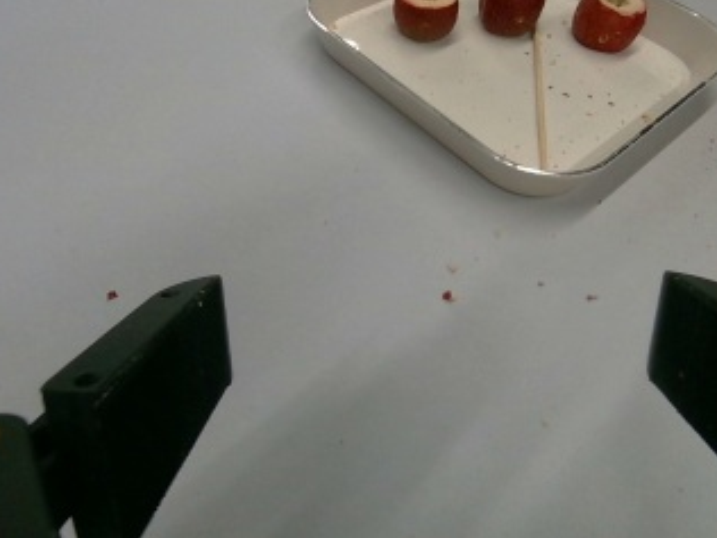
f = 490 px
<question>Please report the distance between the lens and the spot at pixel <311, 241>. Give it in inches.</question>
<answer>Approximately 6.5in.</answer>
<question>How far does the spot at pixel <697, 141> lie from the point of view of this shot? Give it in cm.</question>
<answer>About 19.8cm from the camera.</answer>
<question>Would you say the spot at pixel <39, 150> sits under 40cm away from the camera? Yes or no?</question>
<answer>yes</answer>
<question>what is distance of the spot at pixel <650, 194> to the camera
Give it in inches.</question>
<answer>7.1in from the camera.</answer>
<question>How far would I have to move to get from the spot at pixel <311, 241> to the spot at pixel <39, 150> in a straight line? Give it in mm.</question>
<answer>106mm</answer>
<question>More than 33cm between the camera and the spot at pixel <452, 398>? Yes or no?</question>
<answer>no</answer>
